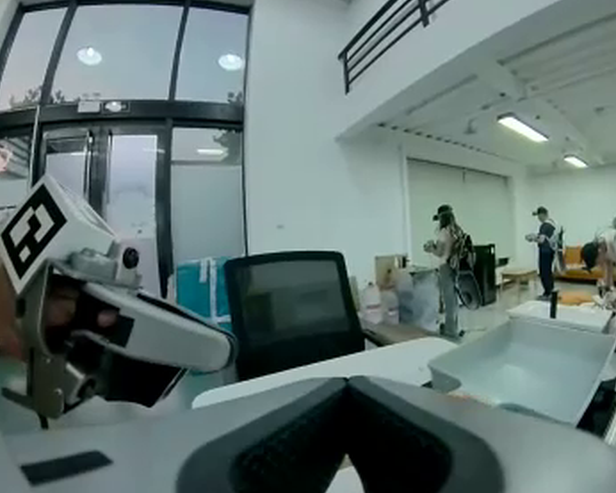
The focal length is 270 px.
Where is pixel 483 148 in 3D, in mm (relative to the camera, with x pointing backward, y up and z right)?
(-4122, 1827, 3167)

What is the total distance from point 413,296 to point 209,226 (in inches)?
105.68

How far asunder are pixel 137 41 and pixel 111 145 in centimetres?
141.5

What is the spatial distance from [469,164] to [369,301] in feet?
10.36

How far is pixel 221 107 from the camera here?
10.276 feet

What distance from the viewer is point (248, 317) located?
0.93m

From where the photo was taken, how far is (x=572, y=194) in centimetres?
369.3

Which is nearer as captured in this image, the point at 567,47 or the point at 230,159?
the point at 567,47

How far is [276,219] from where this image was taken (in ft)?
10.62

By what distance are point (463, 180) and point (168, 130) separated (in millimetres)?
4678

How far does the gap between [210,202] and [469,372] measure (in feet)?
10.89

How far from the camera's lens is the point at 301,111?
3248mm

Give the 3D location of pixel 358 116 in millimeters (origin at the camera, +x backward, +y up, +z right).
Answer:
(-2854, 1492, 550)

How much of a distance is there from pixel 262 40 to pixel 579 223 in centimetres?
622.1

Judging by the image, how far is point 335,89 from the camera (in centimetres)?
337.7

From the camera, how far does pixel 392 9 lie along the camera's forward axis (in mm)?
2305

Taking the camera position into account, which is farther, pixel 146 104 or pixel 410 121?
pixel 410 121

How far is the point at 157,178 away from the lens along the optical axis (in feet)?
9.77

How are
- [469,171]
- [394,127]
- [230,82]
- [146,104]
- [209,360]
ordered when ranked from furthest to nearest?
[469,171]
[394,127]
[230,82]
[146,104]
[209,360]

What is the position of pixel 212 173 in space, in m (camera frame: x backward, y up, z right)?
(-3.204, 0.883, -1.174)

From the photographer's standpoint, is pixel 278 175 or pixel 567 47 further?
pixel 278 175

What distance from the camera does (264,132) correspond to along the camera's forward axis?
3.13 m

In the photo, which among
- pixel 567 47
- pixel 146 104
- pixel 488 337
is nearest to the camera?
pixel 488 337
